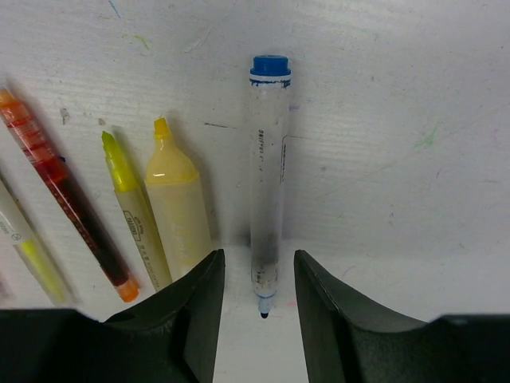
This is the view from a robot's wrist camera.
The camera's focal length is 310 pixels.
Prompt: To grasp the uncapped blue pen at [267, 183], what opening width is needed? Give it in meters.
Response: About 0.014 m

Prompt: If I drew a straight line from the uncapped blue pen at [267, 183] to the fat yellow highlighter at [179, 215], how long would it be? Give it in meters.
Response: About 0.041 m

